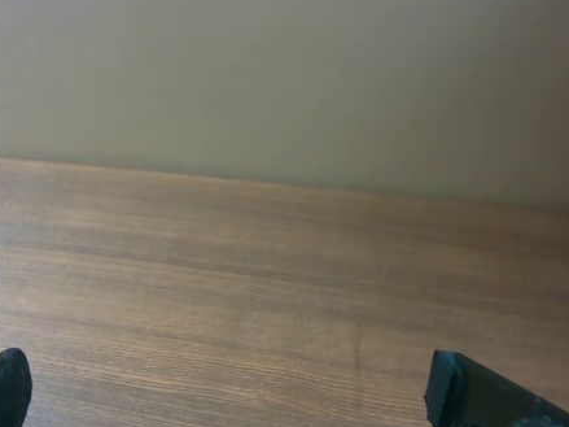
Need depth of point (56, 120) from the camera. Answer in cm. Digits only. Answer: 61.2
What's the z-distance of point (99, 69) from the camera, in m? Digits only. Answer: 0.576
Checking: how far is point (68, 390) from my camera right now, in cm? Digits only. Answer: 28.5
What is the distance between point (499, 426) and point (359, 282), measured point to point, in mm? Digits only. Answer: 366
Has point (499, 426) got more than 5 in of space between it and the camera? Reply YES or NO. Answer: NO
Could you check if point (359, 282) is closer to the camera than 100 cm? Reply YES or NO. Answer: YES
